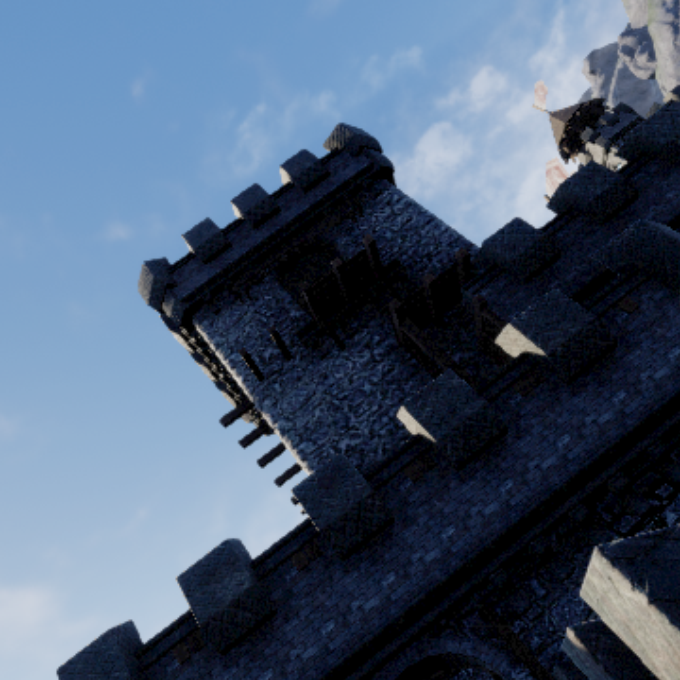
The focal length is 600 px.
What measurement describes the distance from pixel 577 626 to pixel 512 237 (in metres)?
14.0

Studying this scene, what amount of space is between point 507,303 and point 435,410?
6412 mm

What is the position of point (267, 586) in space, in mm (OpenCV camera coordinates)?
(-1507, 5107, 11883)

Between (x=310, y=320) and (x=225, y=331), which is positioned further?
(x=225, y=331)

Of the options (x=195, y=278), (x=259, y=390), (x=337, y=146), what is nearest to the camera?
(x=259, y=390)

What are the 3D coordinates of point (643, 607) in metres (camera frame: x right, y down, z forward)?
(2.00, 1.77, 3.83)

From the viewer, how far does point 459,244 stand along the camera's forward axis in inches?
897

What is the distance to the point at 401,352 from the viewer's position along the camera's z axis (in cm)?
2066

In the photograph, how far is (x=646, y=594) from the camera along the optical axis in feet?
12.3

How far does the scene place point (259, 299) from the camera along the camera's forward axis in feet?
78.1

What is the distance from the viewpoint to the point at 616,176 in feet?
62.1

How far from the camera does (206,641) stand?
37.8 feet

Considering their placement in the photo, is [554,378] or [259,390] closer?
[554,378]

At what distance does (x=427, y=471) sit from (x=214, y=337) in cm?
1307

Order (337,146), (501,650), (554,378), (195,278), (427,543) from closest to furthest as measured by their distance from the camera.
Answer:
(501,650), (427,543), (554,378), (195,278), (337,146)

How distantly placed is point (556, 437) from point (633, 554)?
872cm

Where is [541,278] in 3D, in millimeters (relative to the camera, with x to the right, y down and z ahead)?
(5833, -1674, 18110)

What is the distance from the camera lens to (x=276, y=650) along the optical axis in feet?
36.3

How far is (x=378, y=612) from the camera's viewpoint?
435 inches

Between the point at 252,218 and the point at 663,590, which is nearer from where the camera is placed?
the point at 663,590

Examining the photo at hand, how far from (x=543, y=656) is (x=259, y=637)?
5.36 meters

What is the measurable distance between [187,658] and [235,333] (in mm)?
13514

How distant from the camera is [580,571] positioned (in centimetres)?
1105
